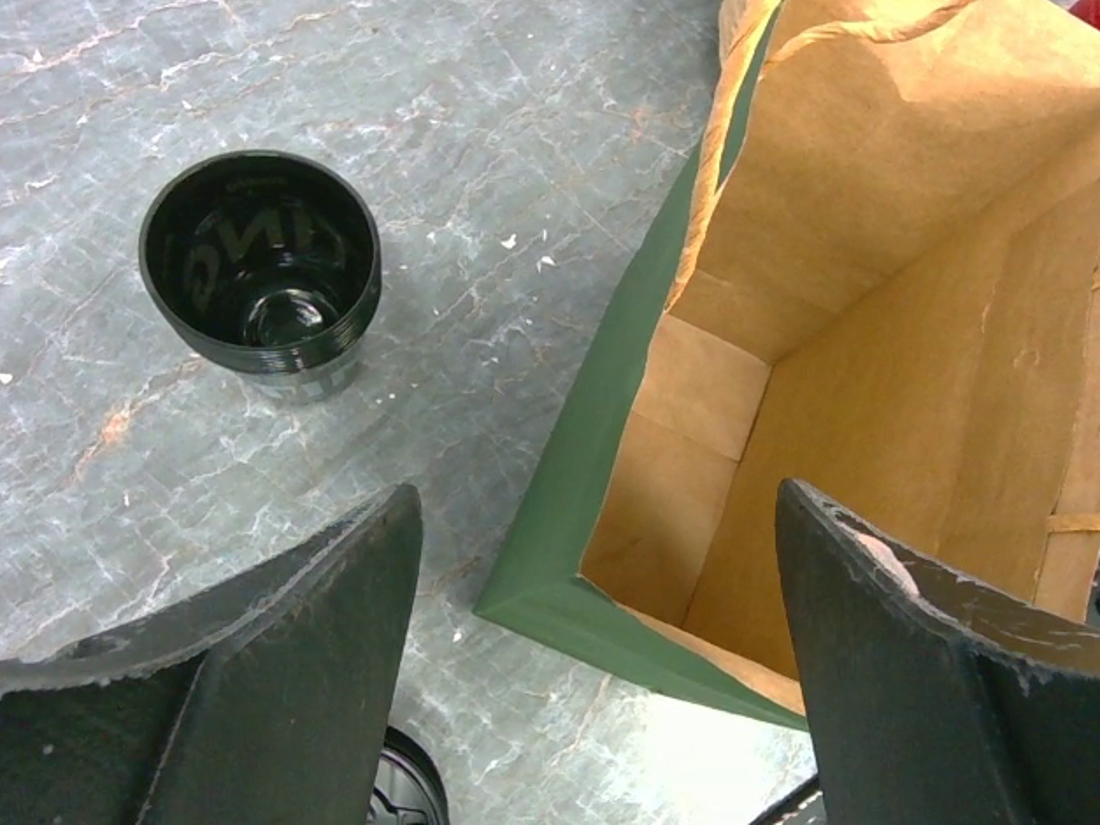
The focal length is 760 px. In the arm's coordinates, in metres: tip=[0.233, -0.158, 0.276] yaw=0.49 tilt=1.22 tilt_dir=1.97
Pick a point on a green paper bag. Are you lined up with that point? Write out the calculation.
Green paper bag: at (879, 351)
Where the gripper would land, going straight down: (491, 597)
Error right in the image ~ 0.153 m
Error up in the image ~ 0.095 m
Image right, in the arm's axes = (cos(yaw), sin(yaw)) = (cos(0.49), sin(0.49)) = (0.882, 0.471)
Image up, in the arm's axes = (-sin(yaw), cos(yaw)) = (-0.471, 0.882)
Move = error right * image right + error up * image up = 0.153 * (0.882, 0.471) + 0.095 * (-0.471, 0.882) = (0.090, 0.156) m
Target = tip + move = (0.233, -0.158) + (0.090, 0.156) = (0.323, -0.002) m
Length of the move = sqrt(0.090**2 + 0.156**2) = 0.180 m
Lined up (within 0.02 m)? 0.180 >= 0.02, so no
